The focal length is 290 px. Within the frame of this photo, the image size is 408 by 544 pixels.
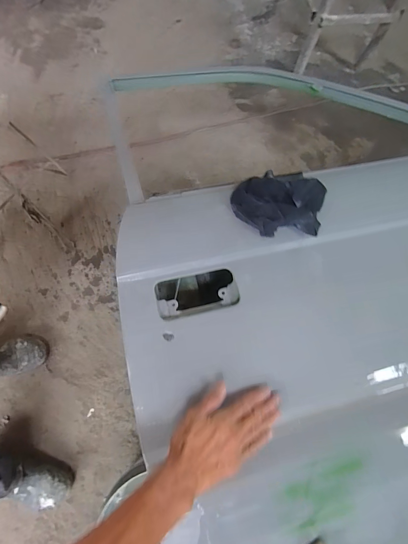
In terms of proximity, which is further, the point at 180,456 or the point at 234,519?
the point at 234,519

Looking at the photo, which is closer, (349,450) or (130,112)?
(349,450)

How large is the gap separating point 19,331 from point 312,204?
1038mm

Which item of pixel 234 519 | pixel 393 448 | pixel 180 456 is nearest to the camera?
pixel 180 456

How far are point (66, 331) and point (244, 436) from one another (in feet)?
2.724

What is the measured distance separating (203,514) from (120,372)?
66.4 cm

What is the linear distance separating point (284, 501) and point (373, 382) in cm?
23.2

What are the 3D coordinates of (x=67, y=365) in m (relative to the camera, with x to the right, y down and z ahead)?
(-0.467, 0.320, 1.009)

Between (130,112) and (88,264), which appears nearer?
(88,264)

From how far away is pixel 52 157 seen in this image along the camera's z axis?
1.226 m

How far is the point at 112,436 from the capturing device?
95.3cm

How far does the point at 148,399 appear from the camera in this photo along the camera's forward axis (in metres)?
0.446

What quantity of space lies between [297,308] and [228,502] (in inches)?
11.94

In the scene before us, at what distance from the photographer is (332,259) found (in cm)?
53.7

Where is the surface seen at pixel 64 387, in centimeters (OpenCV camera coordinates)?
(-46.9, 38.5, 98.8)

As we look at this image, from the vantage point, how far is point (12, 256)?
1.105 meters

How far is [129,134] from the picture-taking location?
132.5 cm

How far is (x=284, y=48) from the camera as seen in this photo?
1616 millimetres

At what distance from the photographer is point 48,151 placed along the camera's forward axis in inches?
48.23

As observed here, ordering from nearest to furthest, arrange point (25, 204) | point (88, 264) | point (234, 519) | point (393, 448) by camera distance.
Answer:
1. point (234, 519)
2. point (393, 448)
3. point (25, 204)
4. point (88, 264)

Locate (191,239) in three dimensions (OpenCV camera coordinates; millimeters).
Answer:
(-22, -58, 529)

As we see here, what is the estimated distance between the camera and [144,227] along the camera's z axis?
0.537 m

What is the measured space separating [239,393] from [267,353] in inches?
3.09
